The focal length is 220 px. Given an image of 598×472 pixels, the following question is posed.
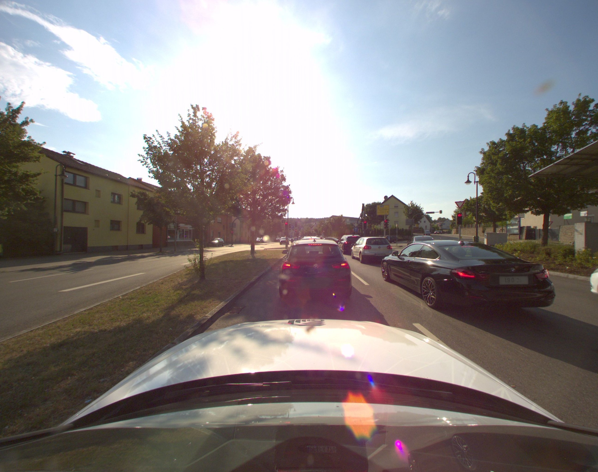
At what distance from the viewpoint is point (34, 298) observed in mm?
5751

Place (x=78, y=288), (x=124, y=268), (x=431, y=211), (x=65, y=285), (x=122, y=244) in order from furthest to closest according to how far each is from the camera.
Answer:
(x=431, y=211) → (x=122, y=244) → (x=124, y=268) → (x=65, y=285) → (x=78, y=288)

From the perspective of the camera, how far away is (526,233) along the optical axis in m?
35.0

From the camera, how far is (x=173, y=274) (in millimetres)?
8486

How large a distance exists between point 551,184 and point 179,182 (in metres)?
19.2

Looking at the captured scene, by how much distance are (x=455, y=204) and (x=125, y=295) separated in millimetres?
25953

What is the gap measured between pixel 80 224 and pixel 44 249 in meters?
2.88

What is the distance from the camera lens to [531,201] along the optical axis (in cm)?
1308

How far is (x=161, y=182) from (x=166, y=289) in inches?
116

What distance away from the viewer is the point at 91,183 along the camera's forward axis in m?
20.0

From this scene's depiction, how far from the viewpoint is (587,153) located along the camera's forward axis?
28.7ft

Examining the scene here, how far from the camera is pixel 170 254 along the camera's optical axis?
70.3ft

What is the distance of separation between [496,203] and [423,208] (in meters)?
46.2

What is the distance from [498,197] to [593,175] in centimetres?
348

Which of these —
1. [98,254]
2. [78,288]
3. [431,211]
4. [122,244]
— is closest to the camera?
[78,288]

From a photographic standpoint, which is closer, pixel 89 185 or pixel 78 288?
pixel 78 288

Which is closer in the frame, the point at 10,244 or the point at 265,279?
the point at 265,279

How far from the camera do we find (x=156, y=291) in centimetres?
569

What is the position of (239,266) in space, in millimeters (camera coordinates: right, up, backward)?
(-3075, -1503, -10815)

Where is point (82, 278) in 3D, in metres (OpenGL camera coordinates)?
(-8.69, -1.69, -8.80)

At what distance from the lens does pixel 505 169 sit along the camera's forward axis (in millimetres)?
12483

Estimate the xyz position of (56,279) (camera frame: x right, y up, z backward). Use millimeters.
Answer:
(-9479, -1697, -8599)

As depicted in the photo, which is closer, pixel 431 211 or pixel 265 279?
pixel 265 279
